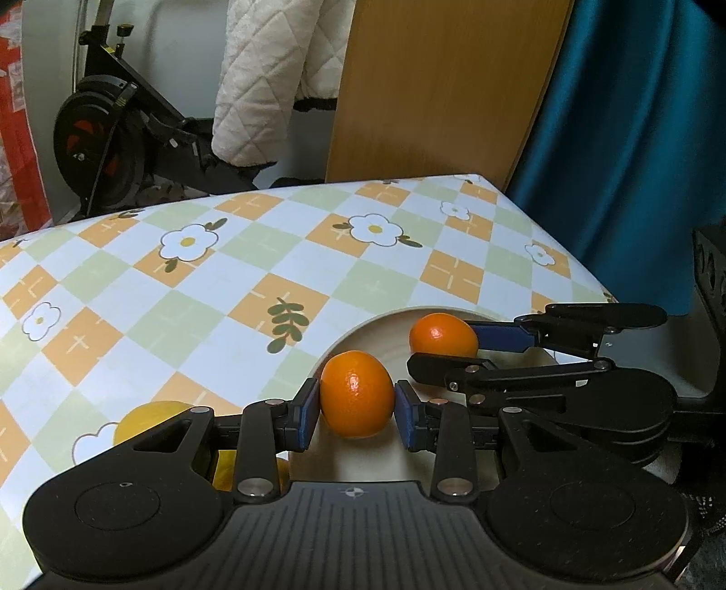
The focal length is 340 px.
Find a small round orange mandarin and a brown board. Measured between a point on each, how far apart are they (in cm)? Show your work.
Small round orange mandarin: at (356, 385), depth ≈ 14.3 cm
Brown board: at (444, 82), depth ≈ 41.3 cm
Gap in the image plane ≈ 39.0 cm
Depth gap = 41.3 − 14.3 = 27.0 cm
Total distance = √(gap in the image plane² + depth gap²) = √(39.0² + 27.0²) = 47.4 cm
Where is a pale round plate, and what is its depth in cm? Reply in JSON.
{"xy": [379, 457], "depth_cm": 17.6}
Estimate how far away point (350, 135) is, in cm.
49.5
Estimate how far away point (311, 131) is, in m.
0.907
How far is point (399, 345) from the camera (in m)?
0.222
